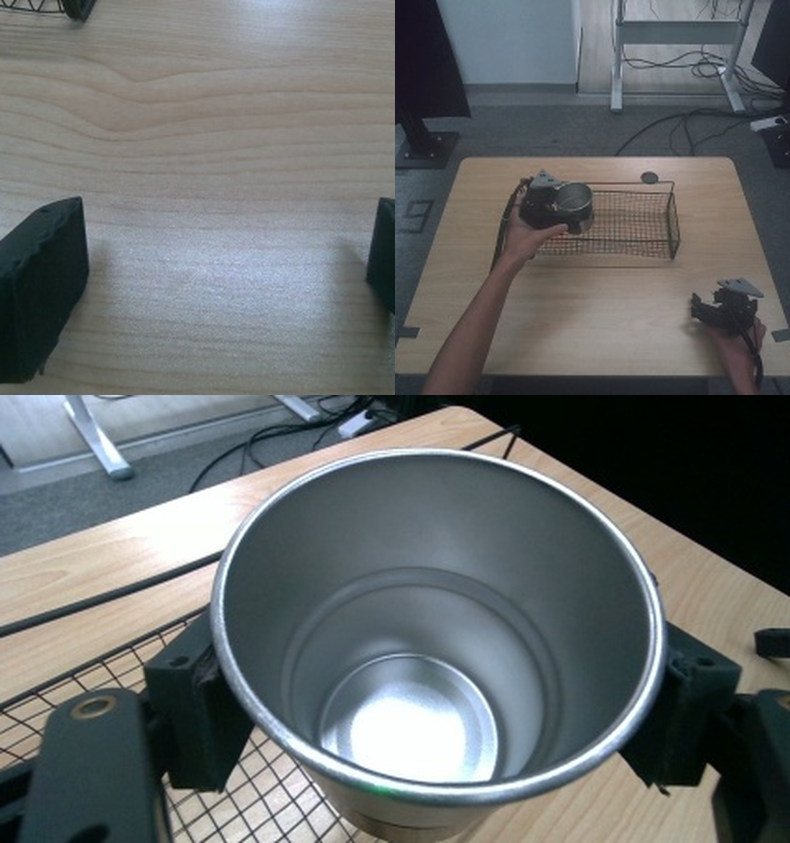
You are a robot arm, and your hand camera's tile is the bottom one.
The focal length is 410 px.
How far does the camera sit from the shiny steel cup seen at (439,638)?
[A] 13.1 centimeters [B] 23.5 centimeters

[A] 13.1 centimeters

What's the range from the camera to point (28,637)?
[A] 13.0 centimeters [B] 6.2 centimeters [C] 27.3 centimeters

[C] 27.3 centimeters

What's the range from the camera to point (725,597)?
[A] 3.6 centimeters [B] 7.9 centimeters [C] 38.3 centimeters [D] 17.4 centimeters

[C] 38.3 centimeters

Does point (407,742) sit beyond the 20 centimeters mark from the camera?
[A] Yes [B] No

[B] No

